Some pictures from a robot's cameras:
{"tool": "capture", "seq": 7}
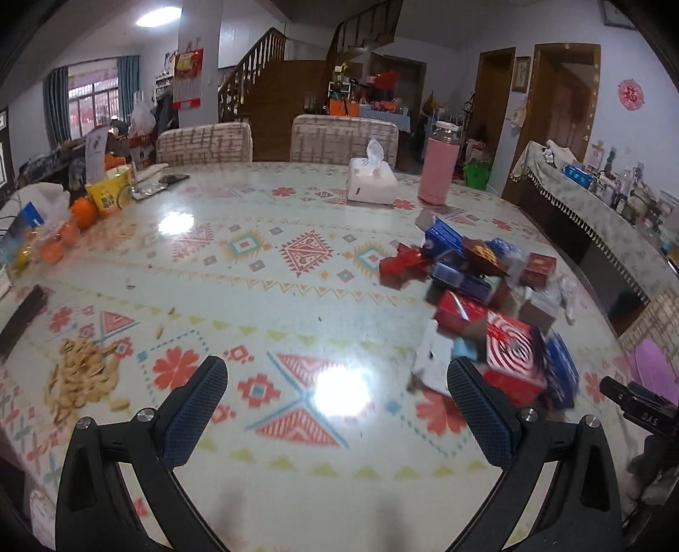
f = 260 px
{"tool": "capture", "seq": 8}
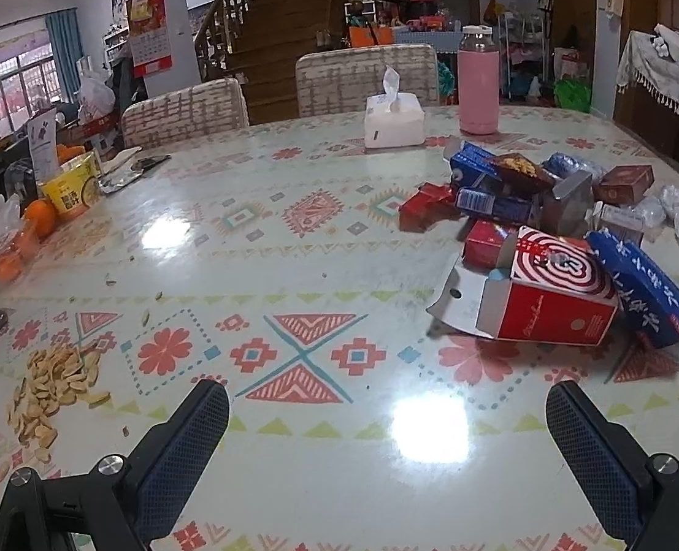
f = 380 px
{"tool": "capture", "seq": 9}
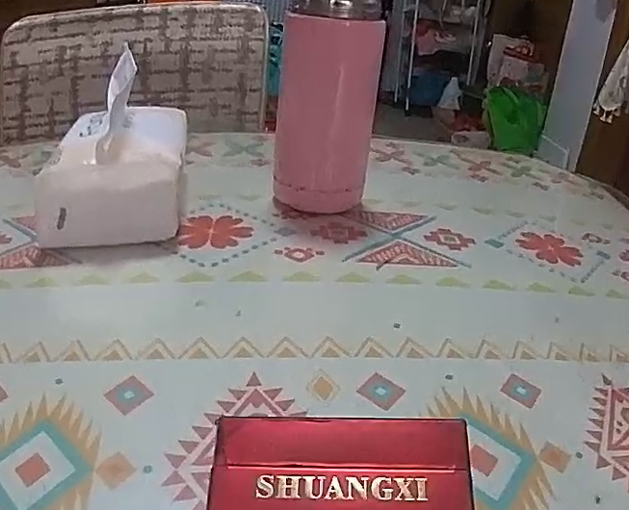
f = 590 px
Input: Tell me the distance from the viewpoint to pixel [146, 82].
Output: 84.0 centimetres
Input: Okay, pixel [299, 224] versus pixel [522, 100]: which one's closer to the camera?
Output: Pixel [299, 224]
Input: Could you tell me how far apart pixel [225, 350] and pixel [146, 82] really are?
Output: 66.9 centimetres
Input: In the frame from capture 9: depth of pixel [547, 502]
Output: 21.1 centimetres
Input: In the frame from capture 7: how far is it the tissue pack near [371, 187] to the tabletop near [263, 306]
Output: 32.5 centimetres
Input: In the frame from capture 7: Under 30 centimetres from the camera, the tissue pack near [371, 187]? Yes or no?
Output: No
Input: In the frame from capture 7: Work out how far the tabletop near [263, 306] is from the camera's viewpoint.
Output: 27.8 centimetres
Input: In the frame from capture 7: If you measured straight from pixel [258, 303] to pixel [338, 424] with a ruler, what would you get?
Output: 15.7 centimetres
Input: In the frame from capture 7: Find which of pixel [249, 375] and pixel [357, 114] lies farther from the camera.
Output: Pixel [357, 114]
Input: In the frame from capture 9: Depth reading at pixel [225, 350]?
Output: 28.5 centimetres
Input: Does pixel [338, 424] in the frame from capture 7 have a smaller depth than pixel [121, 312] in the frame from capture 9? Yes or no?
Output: Yes
